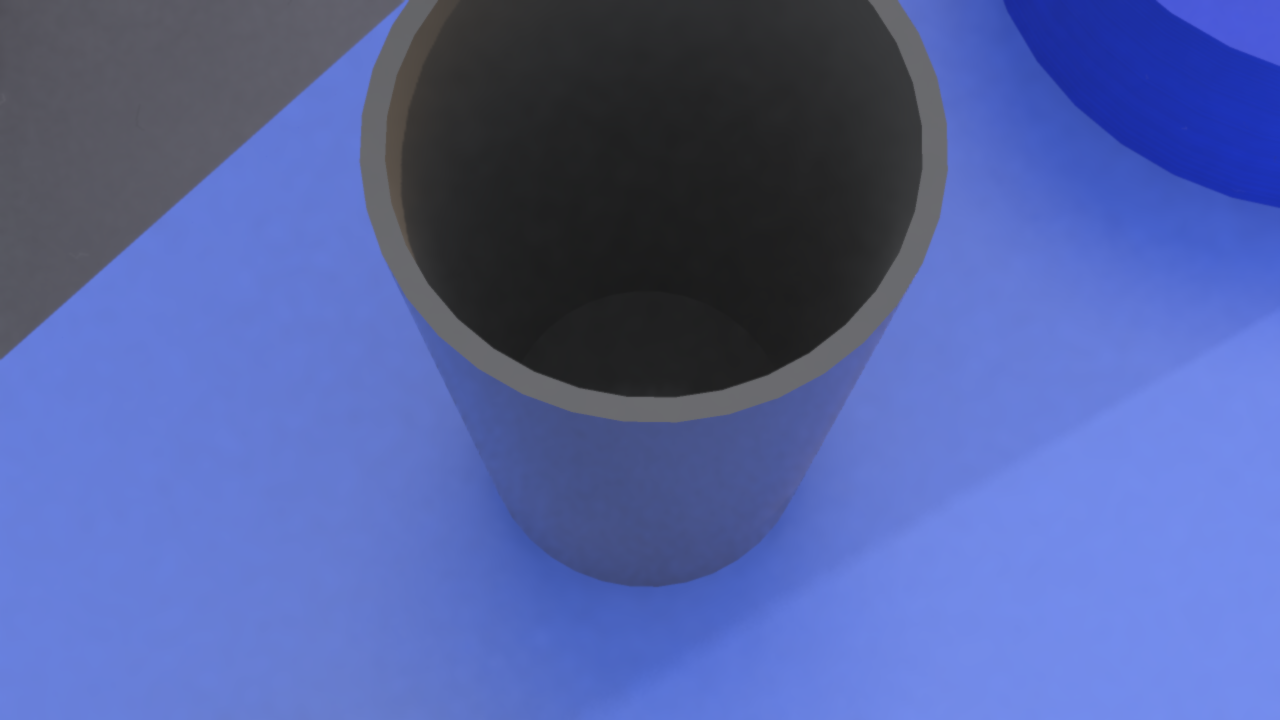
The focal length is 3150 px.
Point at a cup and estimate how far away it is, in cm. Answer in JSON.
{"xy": [652, 248], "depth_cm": 46.9}
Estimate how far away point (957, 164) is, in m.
0.494
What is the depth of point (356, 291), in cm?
48.6
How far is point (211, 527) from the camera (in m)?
0.474
